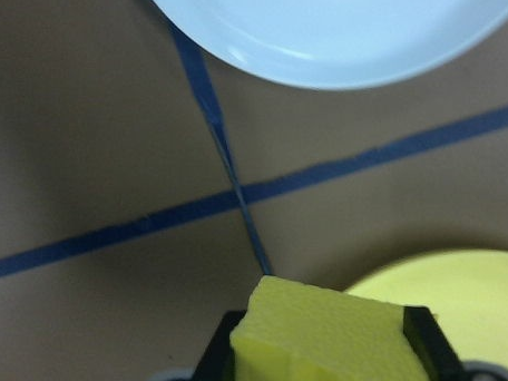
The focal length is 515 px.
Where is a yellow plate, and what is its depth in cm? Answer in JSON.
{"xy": [505, 312], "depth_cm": 26.7}
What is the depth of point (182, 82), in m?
0.246
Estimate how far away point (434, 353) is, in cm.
12.7
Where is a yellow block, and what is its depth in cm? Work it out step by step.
Position in the image: (329, 355)
Opposite edges: (231, 346), (411, 346)
Apparent span = 411 - 231 = 180 px
True span: about 4.7 cm
Depth = focal length * true span / apparent span = 515 * 4.7 / 180 = 13.4 cm
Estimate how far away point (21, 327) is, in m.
0.286
